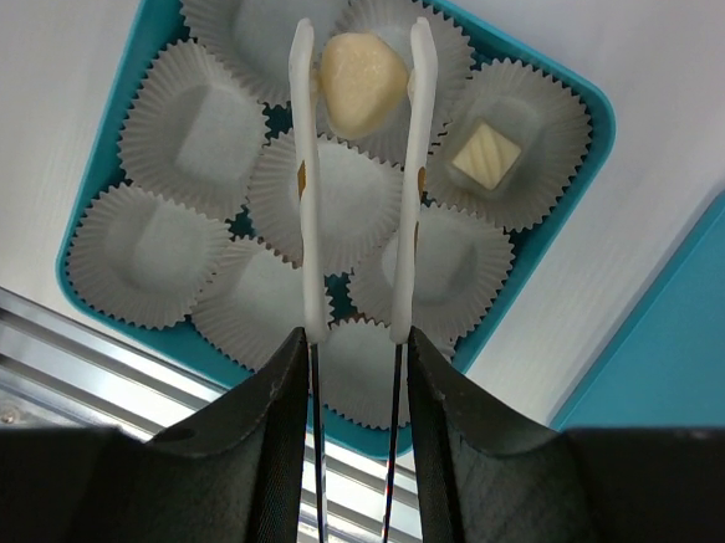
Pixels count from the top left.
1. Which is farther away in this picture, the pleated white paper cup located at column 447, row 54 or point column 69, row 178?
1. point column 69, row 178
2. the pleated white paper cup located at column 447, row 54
1.
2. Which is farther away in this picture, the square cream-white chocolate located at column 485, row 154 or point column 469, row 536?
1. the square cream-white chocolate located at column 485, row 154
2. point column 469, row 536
1.
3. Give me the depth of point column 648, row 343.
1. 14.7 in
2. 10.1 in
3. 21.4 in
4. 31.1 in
2.
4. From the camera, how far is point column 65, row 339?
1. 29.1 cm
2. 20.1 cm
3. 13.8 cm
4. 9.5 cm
1.
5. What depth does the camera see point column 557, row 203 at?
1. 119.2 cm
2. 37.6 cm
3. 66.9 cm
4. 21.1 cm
4.
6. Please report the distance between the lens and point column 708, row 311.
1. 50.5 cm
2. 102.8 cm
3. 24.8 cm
3.
